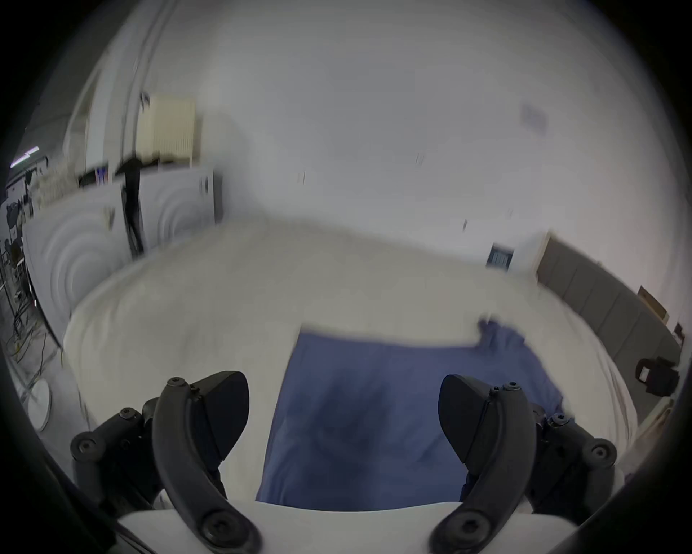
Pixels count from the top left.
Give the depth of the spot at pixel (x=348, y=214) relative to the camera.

45.1 inches

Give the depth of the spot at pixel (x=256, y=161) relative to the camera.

42.6 inches

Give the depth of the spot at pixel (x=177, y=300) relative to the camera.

16.7 inches

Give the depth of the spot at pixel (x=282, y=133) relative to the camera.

38.5 inches

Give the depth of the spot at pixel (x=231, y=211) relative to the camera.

49.9 inches

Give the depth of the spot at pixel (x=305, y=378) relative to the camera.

12.9 inches

